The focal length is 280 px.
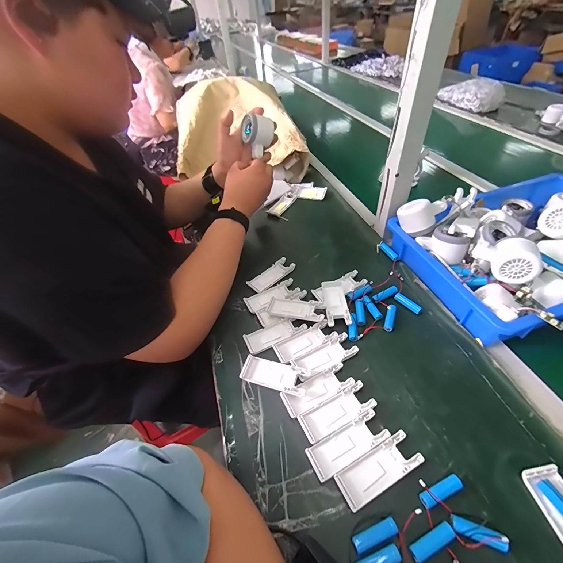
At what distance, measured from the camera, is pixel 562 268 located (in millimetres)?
433

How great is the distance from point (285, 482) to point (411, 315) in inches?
12.65

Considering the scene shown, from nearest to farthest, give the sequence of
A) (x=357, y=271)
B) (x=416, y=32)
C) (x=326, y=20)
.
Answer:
(x=416, y=32), (x=357, y=271), (x=326, y=20)

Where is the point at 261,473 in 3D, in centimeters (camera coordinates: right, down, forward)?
(-2.5, 24.1, 35.0)

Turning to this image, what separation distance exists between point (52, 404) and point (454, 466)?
0.734 meters

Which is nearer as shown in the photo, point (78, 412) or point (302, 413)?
point (302, 413)

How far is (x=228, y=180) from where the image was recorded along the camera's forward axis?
55.3cm

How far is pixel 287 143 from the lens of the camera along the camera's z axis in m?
0.793

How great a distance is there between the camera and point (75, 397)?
56.9 centimetres

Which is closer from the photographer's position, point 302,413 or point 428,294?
point 302,413

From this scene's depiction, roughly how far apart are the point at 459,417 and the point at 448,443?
0.129 feet

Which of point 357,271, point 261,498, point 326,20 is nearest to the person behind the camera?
point 261,498

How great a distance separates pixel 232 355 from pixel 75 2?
1.607 ft

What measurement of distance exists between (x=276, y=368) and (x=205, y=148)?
2.368 ft

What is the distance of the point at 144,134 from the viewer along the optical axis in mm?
1374

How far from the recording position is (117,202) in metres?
0.469

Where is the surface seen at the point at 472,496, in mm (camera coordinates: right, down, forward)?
(213, 240, 310)

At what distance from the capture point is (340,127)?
2294 millimetres

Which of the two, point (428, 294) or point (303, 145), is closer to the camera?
point (428, 294)

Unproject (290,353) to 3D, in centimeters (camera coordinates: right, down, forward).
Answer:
(1.5, 11.9, 45.7)

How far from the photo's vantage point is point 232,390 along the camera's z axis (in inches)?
16.74

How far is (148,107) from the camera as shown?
1300 millimetres

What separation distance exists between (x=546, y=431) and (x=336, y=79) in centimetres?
217.4
